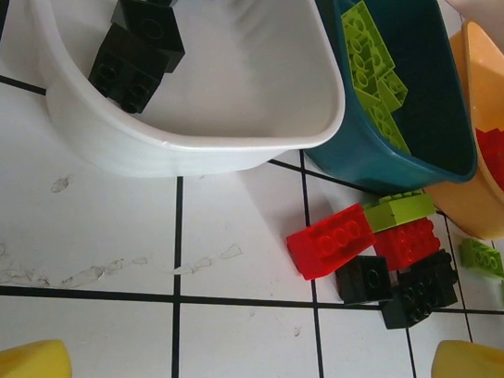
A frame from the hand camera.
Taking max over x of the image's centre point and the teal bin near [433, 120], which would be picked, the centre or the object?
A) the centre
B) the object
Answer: B
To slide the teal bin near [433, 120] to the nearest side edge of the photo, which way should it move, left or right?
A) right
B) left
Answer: A
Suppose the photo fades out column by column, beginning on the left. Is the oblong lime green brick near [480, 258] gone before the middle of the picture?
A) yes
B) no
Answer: B
